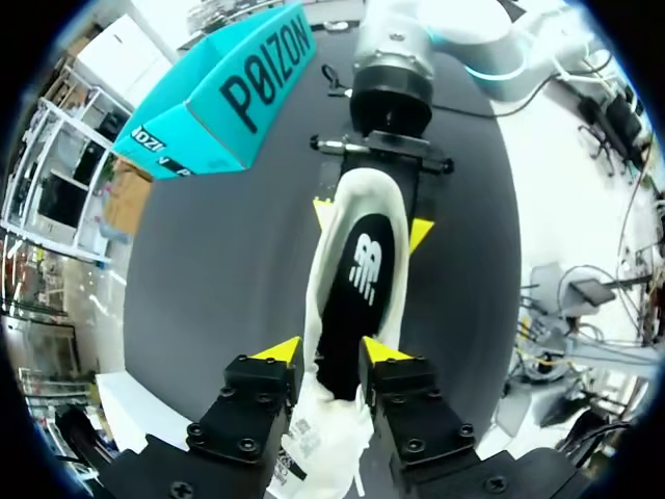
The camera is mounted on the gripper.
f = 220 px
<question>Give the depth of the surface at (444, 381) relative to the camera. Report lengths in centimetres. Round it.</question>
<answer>Roughly 20 cm from the viewpoint.</answer>
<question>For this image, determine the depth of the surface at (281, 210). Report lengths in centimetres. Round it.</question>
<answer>It's about 28 cm away.</answer>
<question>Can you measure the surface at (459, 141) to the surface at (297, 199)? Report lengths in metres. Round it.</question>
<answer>~0.25 m</answer>
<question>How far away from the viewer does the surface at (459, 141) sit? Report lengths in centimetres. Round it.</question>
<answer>It's about 25 cm away.</answer>
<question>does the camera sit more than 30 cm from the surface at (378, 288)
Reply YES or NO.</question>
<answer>NO.</answer>
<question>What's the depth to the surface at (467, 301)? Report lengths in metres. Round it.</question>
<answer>About 0.21 m.</answer>
